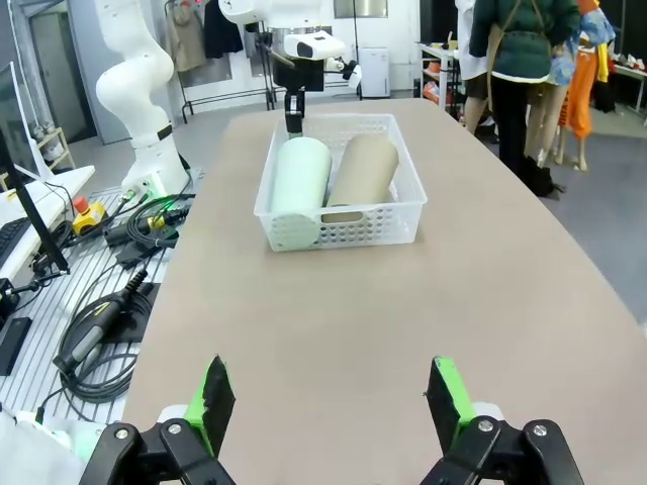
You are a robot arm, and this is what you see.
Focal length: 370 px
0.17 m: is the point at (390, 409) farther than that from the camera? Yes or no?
yes
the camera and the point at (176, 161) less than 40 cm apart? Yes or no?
no
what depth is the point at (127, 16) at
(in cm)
61.5
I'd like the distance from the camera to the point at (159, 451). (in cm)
8.7
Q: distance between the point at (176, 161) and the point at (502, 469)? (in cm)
97.5
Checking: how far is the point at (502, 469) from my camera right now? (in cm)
8.7
